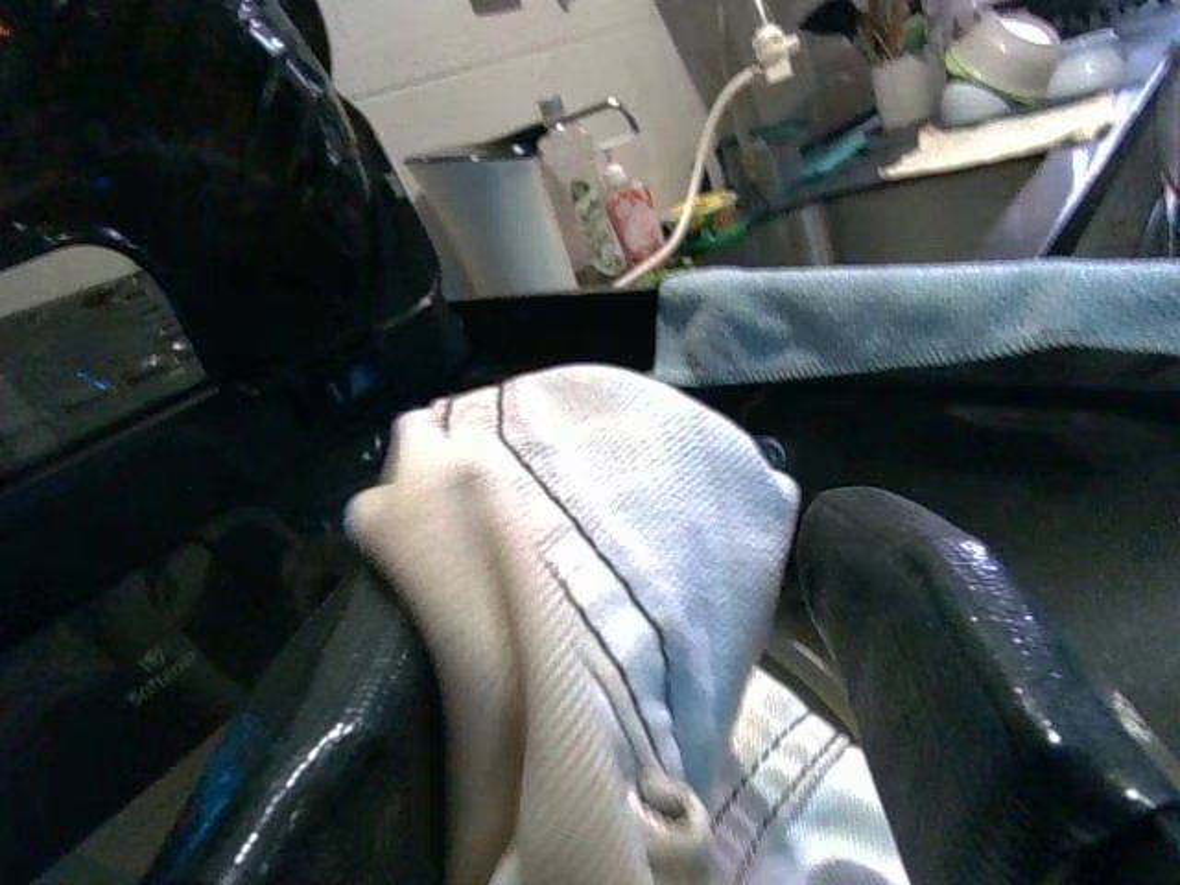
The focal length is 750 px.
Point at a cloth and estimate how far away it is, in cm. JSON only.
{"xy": [731, 327], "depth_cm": 27.7}
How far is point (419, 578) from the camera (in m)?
0.067
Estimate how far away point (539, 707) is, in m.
0.065
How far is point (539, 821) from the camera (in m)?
0.062
